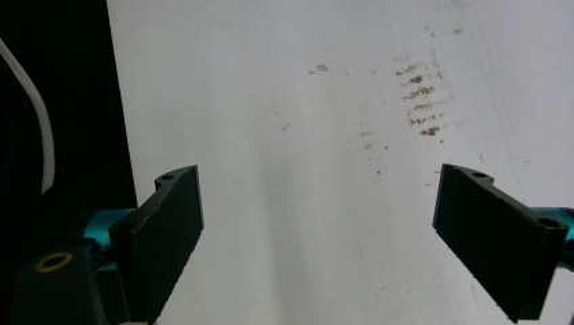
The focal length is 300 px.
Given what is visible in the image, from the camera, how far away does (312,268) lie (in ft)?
0.73

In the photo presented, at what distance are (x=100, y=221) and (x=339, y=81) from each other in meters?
0.21

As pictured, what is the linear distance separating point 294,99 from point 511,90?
186mm

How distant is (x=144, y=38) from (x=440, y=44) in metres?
0.25

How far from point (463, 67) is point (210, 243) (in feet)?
0.83

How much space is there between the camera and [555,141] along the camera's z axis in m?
0.24

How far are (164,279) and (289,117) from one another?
0.18 metres

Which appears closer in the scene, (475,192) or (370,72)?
(475,192)

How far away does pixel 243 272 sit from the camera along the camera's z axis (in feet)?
0.72

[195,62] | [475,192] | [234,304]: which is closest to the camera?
[475,192]

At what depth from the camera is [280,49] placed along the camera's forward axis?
24.5 centimetres

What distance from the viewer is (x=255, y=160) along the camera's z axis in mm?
231

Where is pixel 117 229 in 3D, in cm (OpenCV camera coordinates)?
(-3.7, 1.5, 6.4)

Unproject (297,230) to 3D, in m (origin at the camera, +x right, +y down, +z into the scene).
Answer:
(0.008, 0.053, 0.225)

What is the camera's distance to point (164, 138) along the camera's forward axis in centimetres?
23.0

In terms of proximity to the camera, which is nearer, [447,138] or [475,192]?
[475,192]

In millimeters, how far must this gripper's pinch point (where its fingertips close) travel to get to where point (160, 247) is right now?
58

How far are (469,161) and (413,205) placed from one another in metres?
0.06

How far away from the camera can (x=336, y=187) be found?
231mm

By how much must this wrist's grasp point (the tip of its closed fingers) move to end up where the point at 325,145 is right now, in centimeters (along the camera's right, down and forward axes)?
(2.2, -2.0, 12.3)

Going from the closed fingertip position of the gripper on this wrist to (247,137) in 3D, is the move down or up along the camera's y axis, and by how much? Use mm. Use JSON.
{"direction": "up", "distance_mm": 26}

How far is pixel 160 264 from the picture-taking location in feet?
0.24

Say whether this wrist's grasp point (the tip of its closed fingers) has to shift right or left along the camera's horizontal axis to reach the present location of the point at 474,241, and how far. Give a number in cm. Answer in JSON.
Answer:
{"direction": "right", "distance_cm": 4.5}

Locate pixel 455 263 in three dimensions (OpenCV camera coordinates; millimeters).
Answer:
(131, 79, 227)

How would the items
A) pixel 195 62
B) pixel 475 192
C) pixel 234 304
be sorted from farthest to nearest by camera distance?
pixel 195 62
pixel 234 304
pixel 475 192

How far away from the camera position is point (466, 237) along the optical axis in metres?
0.09

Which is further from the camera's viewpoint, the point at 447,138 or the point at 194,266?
the point at 447,138
